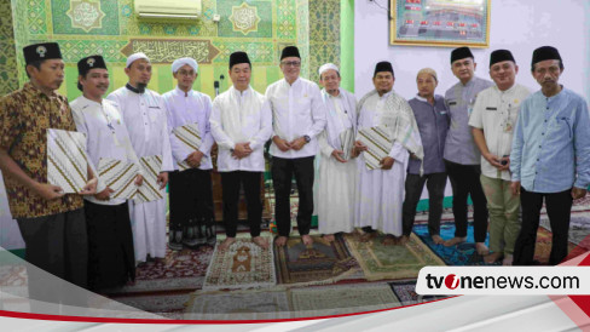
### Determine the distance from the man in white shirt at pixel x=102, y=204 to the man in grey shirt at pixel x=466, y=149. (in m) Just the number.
3.05

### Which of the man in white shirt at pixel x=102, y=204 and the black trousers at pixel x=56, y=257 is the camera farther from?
man in white shirt

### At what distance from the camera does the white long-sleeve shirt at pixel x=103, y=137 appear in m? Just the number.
3.03

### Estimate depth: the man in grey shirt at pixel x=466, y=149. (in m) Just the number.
3.95

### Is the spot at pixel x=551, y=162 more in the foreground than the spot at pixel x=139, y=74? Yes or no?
Yes.

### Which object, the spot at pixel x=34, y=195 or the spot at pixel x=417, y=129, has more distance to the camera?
spot at pixel x=417, y=129

